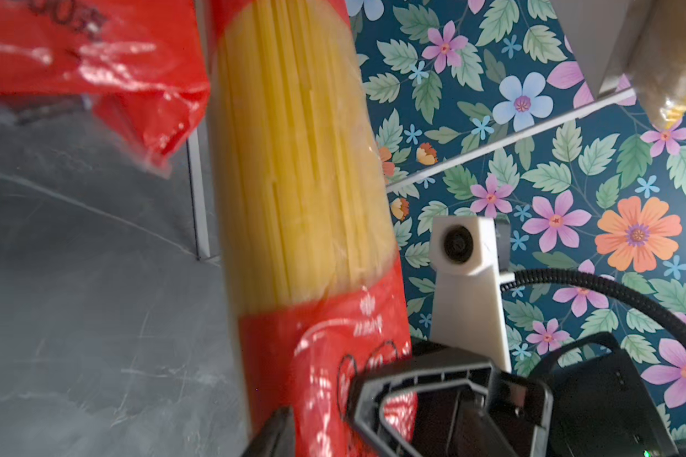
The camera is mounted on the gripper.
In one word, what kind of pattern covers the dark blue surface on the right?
Floral
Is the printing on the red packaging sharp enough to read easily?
No, the printing on the red packaging looks blurry and is hard to read.
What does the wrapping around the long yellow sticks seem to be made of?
It seems to be made of shiny plastic film, partly clear and partly red.
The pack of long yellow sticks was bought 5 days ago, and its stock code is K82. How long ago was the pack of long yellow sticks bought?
The pack was bought 5 days ago.
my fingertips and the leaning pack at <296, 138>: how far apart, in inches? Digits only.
3.4
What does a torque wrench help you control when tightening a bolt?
It helps you control how much twisting force is applied to the bolt.
